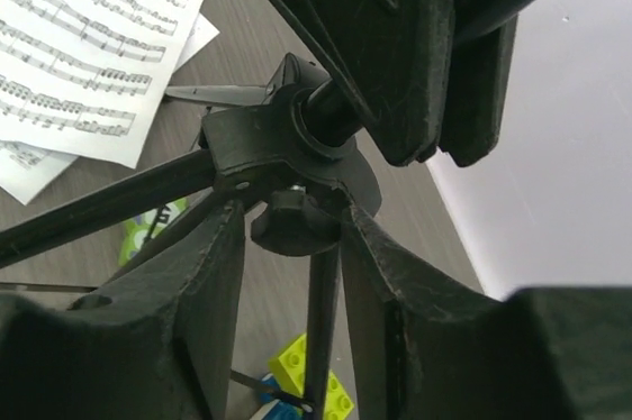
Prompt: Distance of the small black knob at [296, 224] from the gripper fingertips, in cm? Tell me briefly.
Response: 0.3 centimetres in a straight line.

